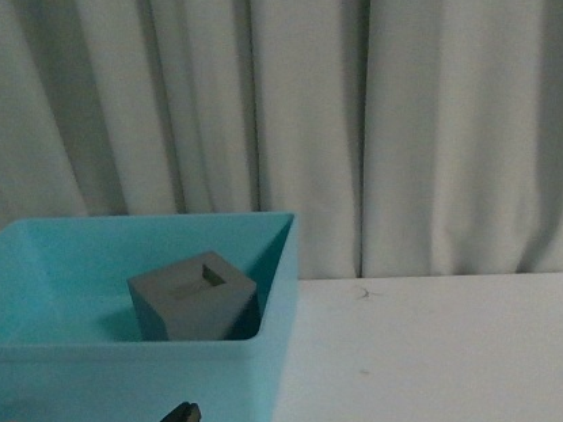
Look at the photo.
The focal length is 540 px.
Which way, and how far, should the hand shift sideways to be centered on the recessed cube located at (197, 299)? 14.8 centimetres left.
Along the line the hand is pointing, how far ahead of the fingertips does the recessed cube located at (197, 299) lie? 33.3 centimetres.
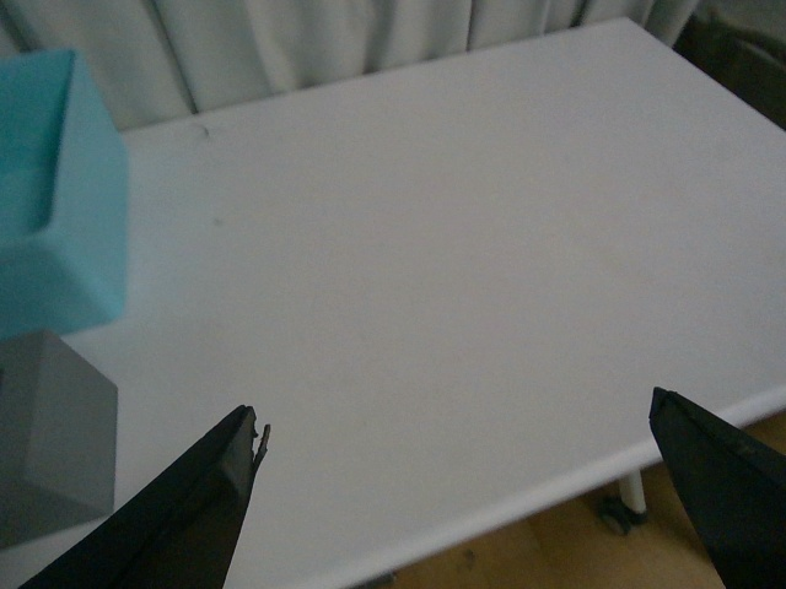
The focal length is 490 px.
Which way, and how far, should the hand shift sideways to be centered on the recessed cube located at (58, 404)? 19.6 centimetres left.
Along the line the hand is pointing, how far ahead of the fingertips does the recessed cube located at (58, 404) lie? 12.9 centimetres.
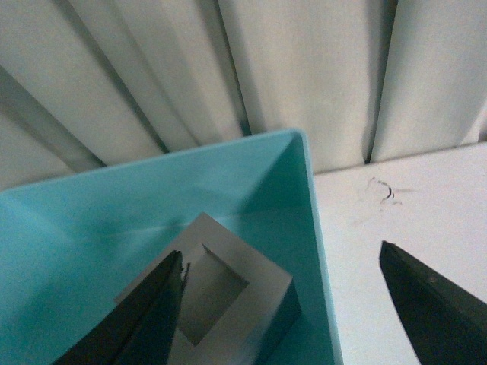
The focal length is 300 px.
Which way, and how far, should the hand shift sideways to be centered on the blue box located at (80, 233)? 21.2 centimetres left.
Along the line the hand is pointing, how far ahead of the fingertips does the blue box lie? 21.7 centimetres.
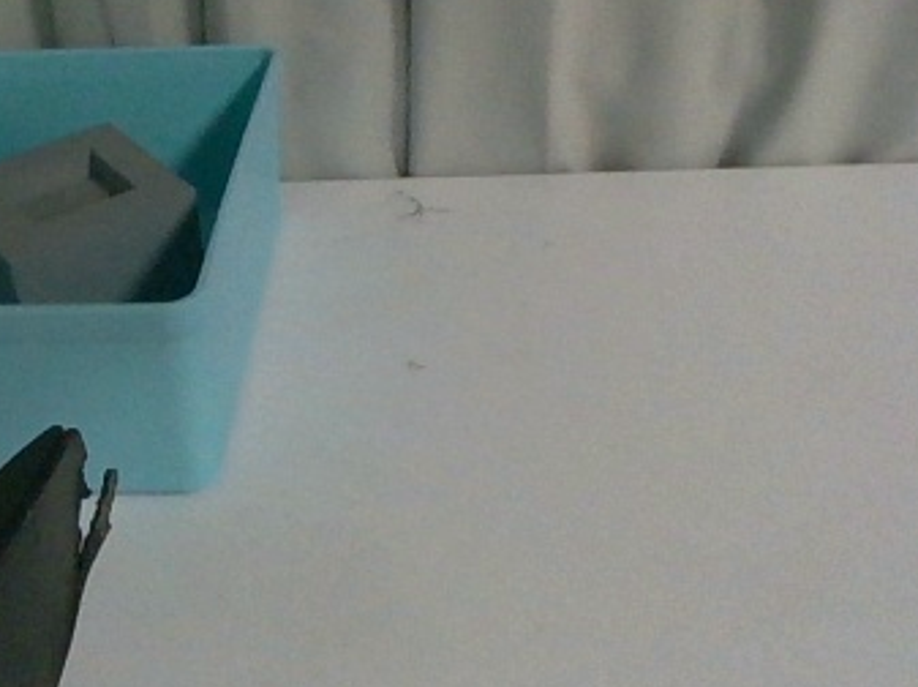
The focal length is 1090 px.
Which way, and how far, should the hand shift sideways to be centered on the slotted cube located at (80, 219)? 14.8 centimetres left.
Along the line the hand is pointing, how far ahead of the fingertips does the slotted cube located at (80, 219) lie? 33.4 centimetres.
